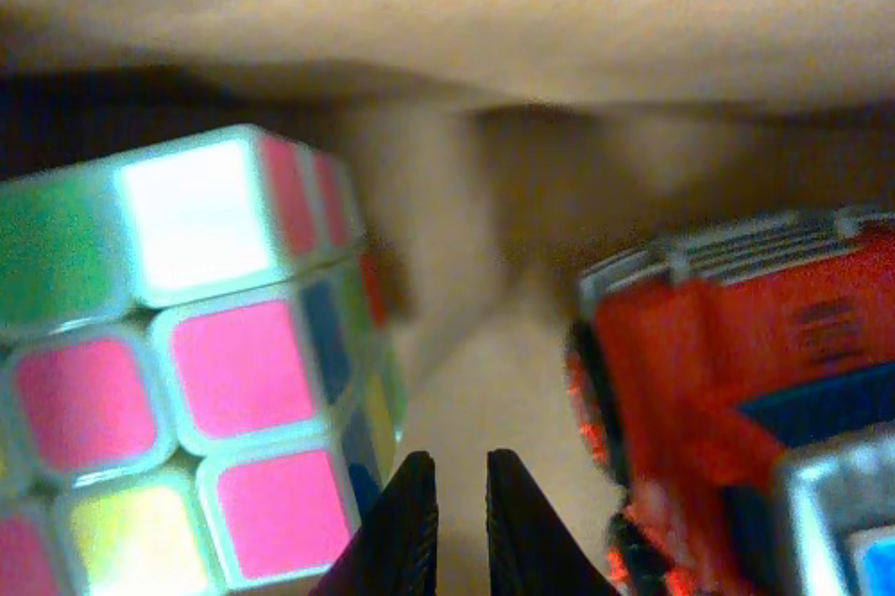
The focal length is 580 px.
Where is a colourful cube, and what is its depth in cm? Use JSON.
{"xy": [276, 496], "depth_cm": 7.7}
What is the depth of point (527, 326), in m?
0.130
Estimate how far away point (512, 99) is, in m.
0.122
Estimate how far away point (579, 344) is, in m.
0.121
